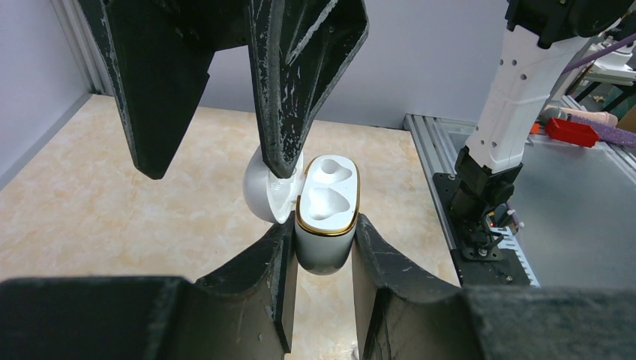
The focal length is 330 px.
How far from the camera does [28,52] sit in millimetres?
562

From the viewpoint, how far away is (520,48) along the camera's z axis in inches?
13.84

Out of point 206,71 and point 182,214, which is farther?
point 182,214

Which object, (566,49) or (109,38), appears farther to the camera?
(566,49)

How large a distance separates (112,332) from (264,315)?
1.50 inches

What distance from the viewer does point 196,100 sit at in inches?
6.07

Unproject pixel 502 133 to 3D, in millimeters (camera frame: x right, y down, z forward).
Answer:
(236, -61, 425)

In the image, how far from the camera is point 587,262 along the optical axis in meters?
0.55

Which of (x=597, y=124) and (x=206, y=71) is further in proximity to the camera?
(x=597, y=124)

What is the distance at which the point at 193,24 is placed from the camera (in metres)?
0.15

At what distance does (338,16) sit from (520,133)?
39.2 cm

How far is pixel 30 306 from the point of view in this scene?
0.107 ft

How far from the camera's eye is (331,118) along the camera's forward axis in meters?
0.82

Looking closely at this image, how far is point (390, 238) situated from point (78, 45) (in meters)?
0.73

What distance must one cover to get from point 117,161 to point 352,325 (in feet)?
1.56

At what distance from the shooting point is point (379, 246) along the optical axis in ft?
0.33

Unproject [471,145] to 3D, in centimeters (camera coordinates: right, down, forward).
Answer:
(22.2, -5.1, 48.5)

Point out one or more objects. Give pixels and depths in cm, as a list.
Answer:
- charging case (328, 187): 12.3 cm
